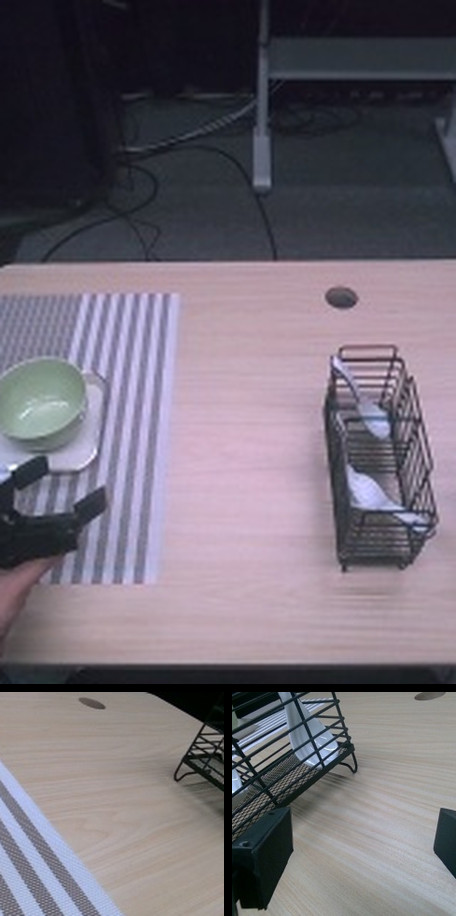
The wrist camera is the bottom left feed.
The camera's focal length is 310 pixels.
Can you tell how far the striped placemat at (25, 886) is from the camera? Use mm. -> Approximately 190 mm
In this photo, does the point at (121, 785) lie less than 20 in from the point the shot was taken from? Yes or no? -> Yes
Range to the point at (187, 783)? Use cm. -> Approximately 41.2 cm
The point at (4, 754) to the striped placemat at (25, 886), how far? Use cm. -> Approximately 16.8 cm
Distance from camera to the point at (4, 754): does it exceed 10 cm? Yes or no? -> Yes
